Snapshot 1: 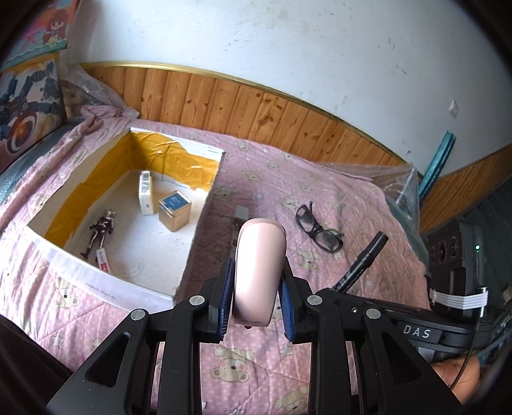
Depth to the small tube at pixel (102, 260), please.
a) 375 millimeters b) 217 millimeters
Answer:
b
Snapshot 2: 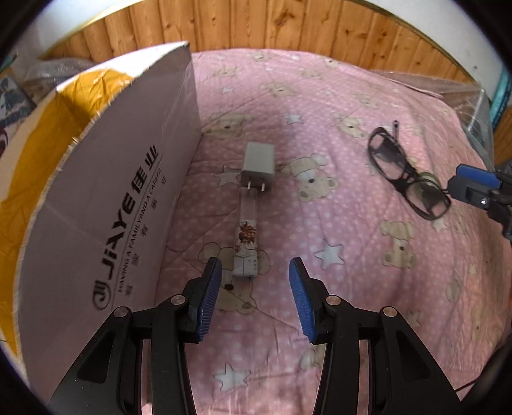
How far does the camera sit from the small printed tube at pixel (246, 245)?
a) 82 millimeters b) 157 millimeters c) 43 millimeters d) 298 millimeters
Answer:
b
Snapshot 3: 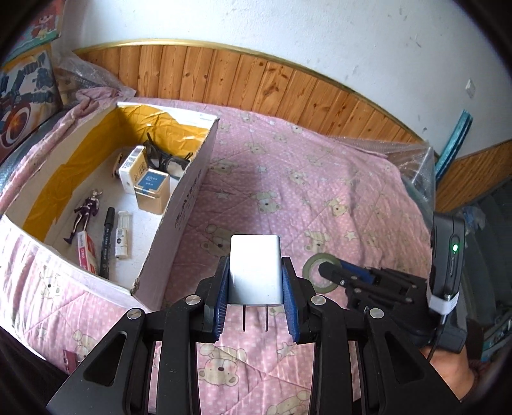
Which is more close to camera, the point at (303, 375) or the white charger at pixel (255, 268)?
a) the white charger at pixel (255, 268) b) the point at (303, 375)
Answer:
a
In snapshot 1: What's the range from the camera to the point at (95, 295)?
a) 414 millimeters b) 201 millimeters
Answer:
b
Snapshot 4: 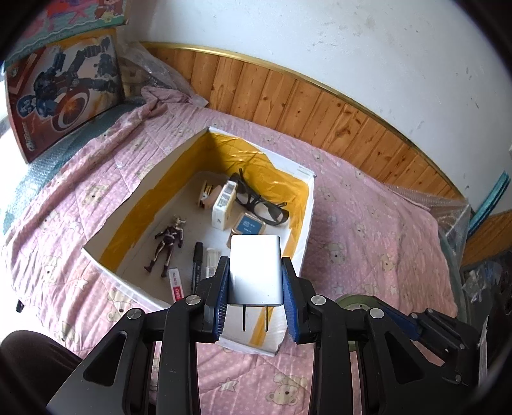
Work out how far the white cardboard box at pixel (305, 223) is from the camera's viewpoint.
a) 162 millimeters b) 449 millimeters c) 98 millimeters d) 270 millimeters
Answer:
d
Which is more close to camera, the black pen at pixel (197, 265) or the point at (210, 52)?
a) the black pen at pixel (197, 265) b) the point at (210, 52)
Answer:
a
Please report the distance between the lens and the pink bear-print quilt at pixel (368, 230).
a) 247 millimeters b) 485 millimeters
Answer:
b
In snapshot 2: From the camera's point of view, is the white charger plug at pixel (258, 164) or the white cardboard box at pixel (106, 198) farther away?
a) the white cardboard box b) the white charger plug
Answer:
b
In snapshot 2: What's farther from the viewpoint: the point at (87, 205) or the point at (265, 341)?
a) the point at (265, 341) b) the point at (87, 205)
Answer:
a
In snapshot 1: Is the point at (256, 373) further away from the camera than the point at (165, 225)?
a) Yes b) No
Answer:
b
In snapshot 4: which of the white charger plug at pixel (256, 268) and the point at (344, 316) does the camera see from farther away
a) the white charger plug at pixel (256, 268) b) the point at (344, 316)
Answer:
a
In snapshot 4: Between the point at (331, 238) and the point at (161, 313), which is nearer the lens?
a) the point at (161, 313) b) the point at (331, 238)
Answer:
a
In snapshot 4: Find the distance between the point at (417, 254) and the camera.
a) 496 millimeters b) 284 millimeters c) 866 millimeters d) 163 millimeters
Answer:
a
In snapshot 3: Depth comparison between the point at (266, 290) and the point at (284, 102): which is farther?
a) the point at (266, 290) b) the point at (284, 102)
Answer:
b
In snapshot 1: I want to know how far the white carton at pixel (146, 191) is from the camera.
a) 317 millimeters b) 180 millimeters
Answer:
a
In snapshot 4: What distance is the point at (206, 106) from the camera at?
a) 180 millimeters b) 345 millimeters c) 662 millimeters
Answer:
c
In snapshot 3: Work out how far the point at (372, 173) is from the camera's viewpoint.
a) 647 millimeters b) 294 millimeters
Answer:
a
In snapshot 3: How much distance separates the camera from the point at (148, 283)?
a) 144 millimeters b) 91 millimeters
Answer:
a
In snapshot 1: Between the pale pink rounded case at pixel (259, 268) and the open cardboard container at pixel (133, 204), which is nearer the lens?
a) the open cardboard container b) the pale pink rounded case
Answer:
b
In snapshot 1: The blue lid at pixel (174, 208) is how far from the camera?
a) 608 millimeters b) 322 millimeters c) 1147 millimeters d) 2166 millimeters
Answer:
b
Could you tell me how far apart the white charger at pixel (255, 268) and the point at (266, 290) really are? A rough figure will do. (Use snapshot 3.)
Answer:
14 millimeters
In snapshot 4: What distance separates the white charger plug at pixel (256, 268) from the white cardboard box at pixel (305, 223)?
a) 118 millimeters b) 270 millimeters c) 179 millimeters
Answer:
c
